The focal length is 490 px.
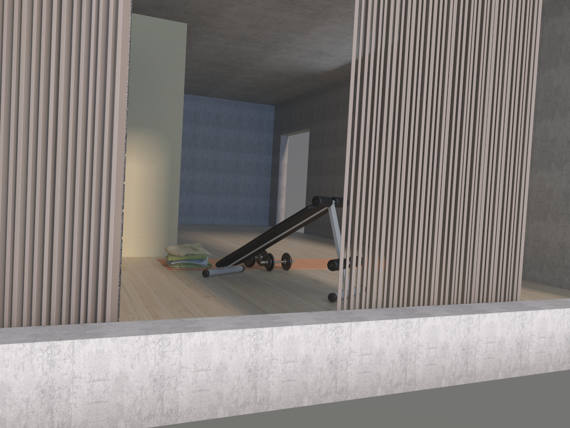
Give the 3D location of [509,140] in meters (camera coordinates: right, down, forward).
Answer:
(1.13, -0.37, 2.50)

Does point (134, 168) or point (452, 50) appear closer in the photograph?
point (452, 50)

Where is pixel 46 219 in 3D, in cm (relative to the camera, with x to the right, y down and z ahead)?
(-80, 2, 166)

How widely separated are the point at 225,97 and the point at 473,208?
8.89 meters

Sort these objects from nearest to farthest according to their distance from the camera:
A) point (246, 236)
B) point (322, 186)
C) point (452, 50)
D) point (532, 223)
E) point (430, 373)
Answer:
1. point (430, 373)
2. point (452, 50)
3. point (532, 223)
4. point (246, 236)
5. point (322, 186)

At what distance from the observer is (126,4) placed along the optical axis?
1.75m

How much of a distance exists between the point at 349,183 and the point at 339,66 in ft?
6.20

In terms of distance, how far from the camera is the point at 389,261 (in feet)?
7.48

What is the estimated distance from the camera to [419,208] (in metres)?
2.32

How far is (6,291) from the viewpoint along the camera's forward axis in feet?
5.34

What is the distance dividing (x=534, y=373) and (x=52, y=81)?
242 centimetres

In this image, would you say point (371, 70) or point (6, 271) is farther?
point (371, 70)

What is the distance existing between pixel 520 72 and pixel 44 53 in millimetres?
2196

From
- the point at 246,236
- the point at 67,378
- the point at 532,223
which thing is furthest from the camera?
the point at 246,236

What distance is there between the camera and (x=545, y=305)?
97.9 inches

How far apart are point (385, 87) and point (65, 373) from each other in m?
1.67

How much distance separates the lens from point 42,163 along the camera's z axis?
1.65 meters

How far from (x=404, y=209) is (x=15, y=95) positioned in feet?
5.31

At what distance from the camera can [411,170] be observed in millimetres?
2303

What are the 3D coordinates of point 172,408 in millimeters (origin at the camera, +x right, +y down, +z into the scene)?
(-378, 656, 1665)

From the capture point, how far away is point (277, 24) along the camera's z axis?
590cm

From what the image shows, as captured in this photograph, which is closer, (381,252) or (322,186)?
(381,252)

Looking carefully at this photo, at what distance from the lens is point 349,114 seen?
2116 millimetres
